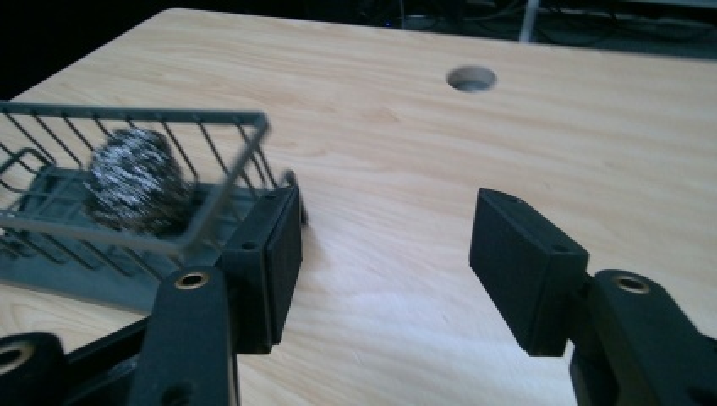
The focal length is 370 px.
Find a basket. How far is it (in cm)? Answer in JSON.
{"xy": [109, 268], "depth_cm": 25.0}
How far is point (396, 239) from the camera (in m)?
0.26
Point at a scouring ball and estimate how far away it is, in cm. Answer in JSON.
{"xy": [137, 200], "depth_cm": 21.5}
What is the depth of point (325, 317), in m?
0.23
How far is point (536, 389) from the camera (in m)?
0.19
